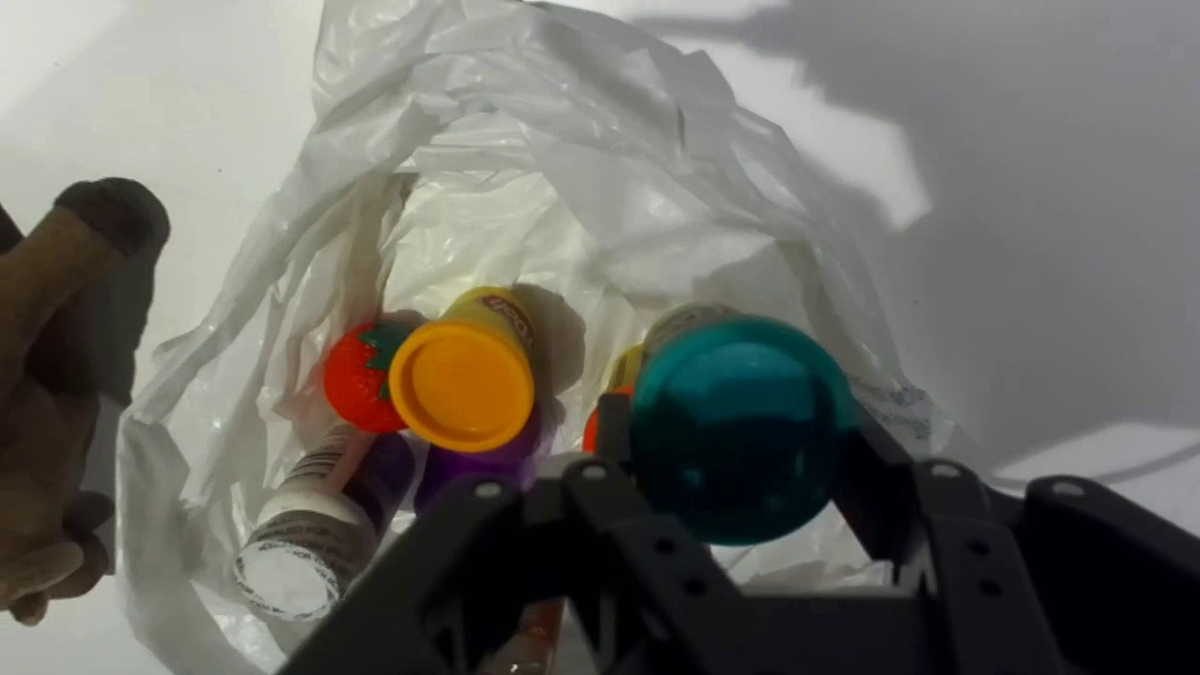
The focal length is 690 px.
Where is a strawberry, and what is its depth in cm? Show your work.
Position in the image: (360, 383)
Edge pixels: (362, 430), (369, 321)
Apparent span = √((369 − 362)² + (430 − 321)²) = 109 px
Physical span ≈ 4.4 cm
Distance from the camera = focal length × physical span ÷ apparent span = 690 × 4.4 ÷ 109 = 27.9 cm
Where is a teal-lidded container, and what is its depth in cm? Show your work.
Position in the image: (742, 412)
Edge pixels: (631, 402), (839, 458)
Apparent span = √((839 − 631)² + (458 − 402)²) = 215 px
Physical span ≈ 4.7 cm
Distance from the camera = focal length × physical span ÷ apparent span = 690 × 4.7 ÷ 215 = 15.1 cm
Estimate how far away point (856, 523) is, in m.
0.146
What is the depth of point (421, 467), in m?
0.317
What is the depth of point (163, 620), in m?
0.260
